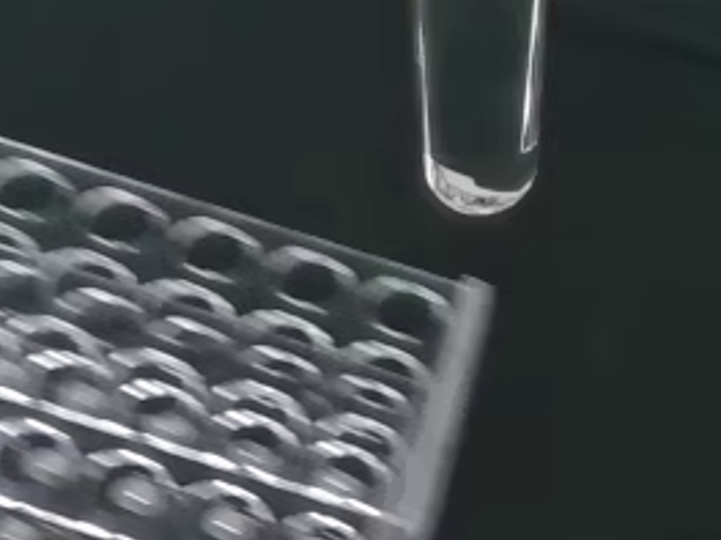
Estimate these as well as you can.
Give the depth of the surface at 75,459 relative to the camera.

16.3 inches

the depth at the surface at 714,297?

21.0 inches

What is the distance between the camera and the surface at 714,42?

25.5 inches

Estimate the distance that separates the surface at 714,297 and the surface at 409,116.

4.7 inches

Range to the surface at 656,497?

18.2 inches

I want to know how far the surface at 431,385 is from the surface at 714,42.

11.5 inches

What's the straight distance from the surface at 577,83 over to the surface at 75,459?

10.7 inches

